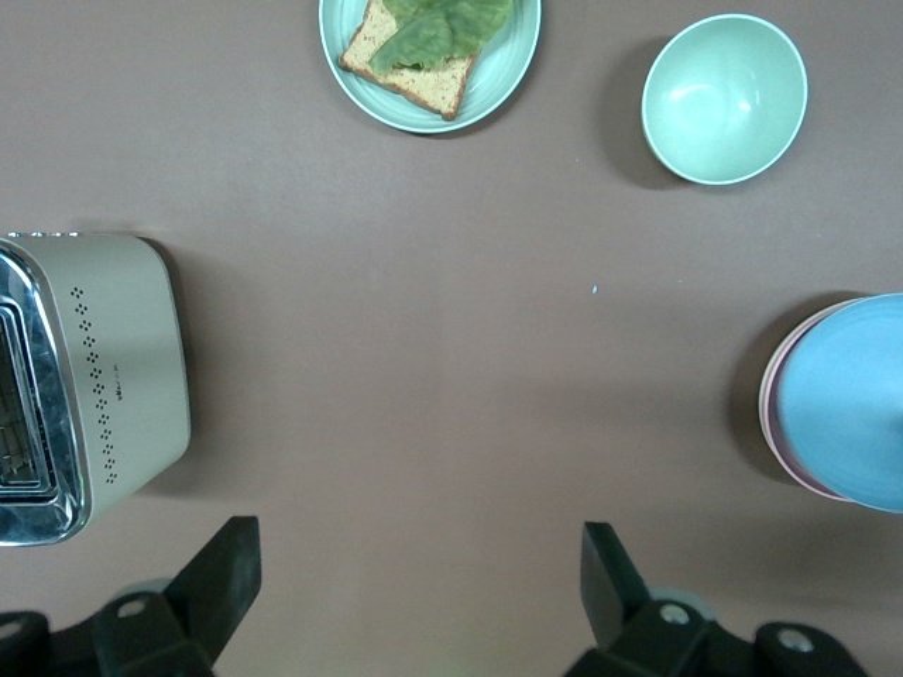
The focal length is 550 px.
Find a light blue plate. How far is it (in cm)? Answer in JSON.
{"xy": [841, 381], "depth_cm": 51.4}
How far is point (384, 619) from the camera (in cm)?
63.7
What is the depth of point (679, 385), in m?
0.56
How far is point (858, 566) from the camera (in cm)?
58.5
